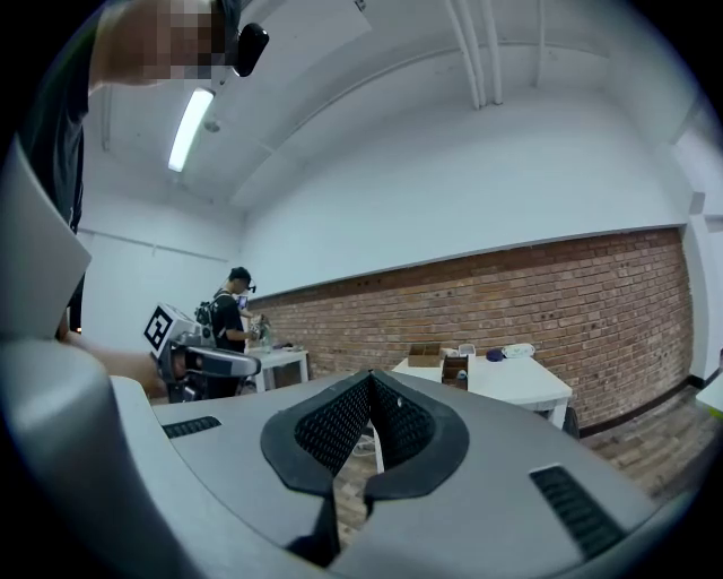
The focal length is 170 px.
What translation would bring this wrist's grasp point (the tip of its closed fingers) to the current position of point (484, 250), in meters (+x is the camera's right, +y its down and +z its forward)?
(0.736, -0.278, 0.805)

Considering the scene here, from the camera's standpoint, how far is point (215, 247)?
2.319 meters

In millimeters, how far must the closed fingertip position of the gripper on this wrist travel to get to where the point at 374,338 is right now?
1280

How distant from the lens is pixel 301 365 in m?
1.652

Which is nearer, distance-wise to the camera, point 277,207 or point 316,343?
point 316,343

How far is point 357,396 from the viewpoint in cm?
9.2

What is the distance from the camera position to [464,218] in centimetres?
96.2

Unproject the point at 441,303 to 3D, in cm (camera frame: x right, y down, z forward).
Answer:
(52.1, 11.3, 110.9)

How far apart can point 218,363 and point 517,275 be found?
1360 millimetres

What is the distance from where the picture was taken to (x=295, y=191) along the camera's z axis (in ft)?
6.502

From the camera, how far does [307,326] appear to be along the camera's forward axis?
174.5cm

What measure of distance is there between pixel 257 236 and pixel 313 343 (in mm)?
1970

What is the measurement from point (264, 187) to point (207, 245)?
1.380 metres

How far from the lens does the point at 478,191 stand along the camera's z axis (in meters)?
0.923

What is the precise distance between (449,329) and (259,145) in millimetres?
2822

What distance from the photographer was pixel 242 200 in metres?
2.460

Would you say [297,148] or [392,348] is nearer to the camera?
[392,348]

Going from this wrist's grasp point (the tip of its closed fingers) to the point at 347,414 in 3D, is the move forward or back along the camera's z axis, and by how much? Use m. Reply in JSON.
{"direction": "back", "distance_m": 0.026}

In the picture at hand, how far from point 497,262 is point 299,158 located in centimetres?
248.8

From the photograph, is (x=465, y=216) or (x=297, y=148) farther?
(x=297, y=148)

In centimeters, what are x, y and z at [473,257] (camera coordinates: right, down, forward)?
(73.1, -20.1, 102.6)

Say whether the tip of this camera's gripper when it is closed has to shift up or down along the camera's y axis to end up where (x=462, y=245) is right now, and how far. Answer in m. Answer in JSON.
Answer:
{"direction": "up", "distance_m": 0.308}

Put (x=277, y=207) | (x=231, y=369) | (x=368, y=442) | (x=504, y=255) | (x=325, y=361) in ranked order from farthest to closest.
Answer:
1. (x=277, y=207)
2. (x=325, y=361)
3. (x=368, y=442)
4. (x=504, y=255)
5. (x=231, y=369)

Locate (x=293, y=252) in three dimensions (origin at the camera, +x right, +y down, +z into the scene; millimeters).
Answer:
(-808, -387, 1817)

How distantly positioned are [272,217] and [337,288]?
1.610 meters

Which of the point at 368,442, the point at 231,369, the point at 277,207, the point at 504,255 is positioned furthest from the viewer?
the point at 277,207

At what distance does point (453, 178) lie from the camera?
1.016 m
